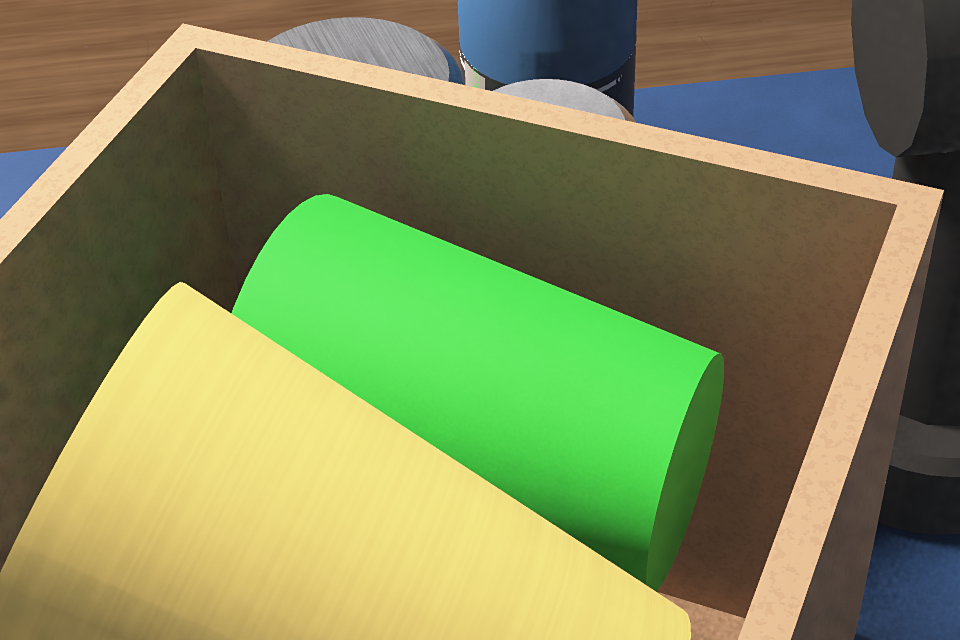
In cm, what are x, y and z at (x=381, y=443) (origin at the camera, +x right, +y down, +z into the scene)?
(-1.7, 2.2, 30.5)

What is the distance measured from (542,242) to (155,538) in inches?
7.32

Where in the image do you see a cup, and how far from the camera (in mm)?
(500, 374), 373 mm

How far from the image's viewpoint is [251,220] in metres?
0.48

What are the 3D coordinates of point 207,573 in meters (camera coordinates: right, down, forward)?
(-0.044, 0.041, 0.281)

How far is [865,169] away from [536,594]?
1.345ft

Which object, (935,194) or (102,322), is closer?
(935,194)

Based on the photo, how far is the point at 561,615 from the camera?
0.980 feet

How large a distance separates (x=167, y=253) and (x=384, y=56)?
0.12m

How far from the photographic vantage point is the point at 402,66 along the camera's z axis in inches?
21.24

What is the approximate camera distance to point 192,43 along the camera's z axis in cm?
44.7

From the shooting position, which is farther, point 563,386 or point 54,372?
point 54,372

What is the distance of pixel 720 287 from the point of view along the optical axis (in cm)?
42.9

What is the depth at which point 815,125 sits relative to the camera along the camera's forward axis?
27.17 inches

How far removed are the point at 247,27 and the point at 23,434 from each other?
2.118 feet

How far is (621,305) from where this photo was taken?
44.7 cm

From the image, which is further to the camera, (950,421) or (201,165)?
(950,421)

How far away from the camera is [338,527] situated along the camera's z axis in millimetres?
289
